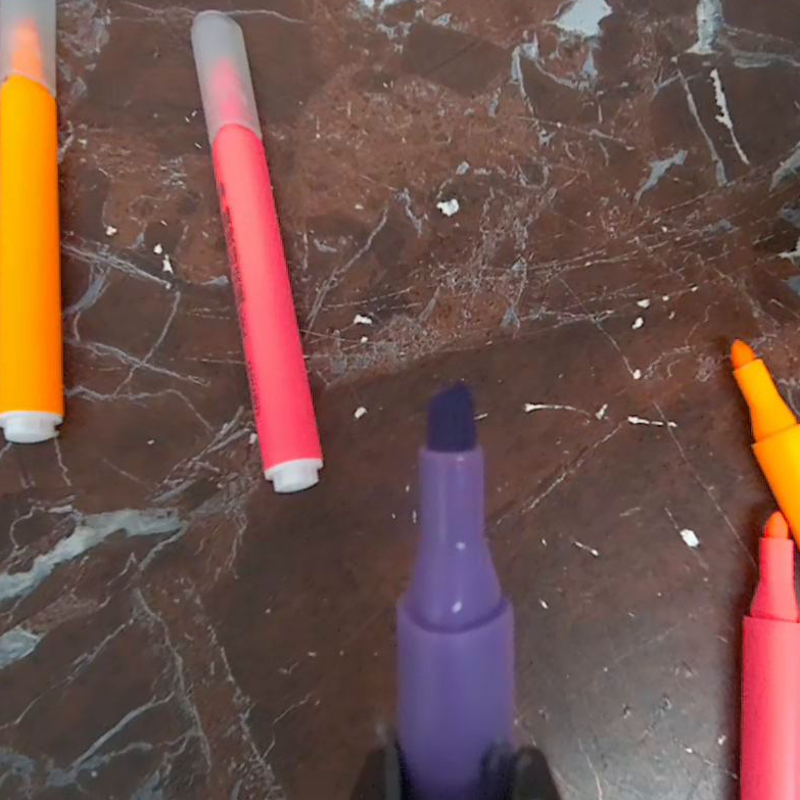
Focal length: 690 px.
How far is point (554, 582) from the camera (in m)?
0.186
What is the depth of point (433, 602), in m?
0.075
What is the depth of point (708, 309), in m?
0.203
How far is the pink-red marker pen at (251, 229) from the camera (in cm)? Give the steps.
True size ~ 13.6 cm
Edge pixels: (213, 11), (297, 491)
Size in the image = sqrt((297 - 213)**2 + (491 - 11)**2) = 487 px
Depth = focal length * true size / size in the image = 690 * 13.6 / 487 = 19.3 cm
